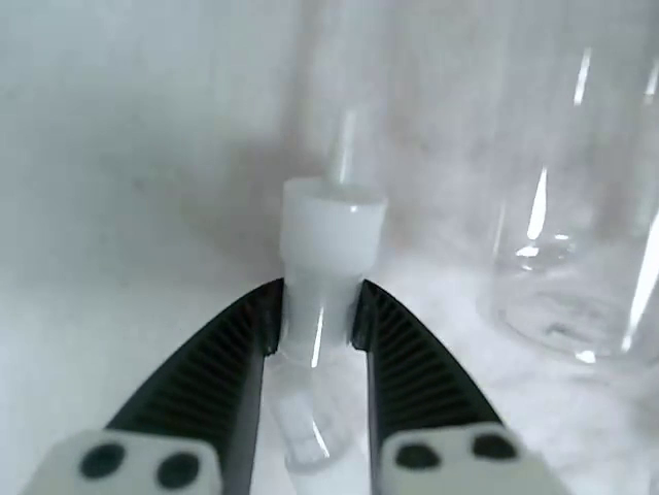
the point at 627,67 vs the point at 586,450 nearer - The point at 627,67
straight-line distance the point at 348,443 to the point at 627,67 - 14.8cm
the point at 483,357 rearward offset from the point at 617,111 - 2.2cm
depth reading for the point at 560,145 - 14.0cm
